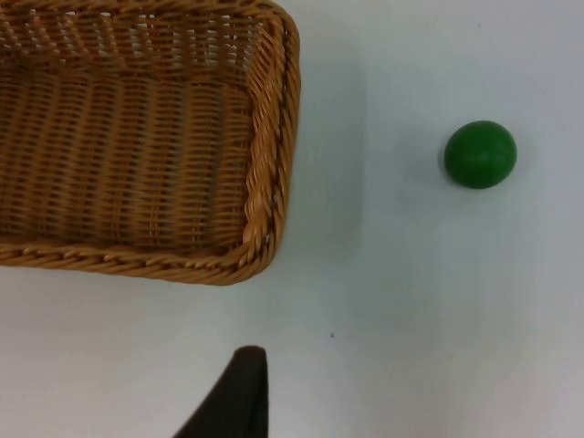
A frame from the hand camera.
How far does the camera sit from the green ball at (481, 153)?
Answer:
0.343 meters
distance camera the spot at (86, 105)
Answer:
0.395 meters
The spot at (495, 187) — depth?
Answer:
0.376 meters
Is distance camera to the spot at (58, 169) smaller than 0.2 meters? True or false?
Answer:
false
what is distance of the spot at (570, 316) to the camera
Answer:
0.348 meters
